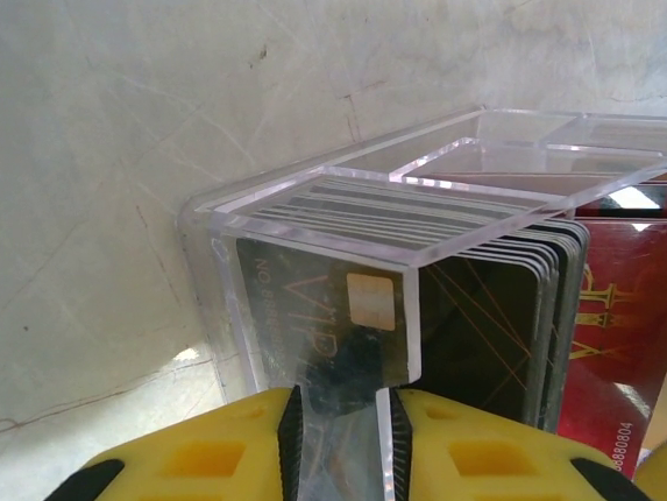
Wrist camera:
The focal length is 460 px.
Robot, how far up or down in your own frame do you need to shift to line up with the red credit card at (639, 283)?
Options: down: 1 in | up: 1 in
up: 1 in

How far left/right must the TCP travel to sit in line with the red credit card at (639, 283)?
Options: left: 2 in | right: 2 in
right: 2 in

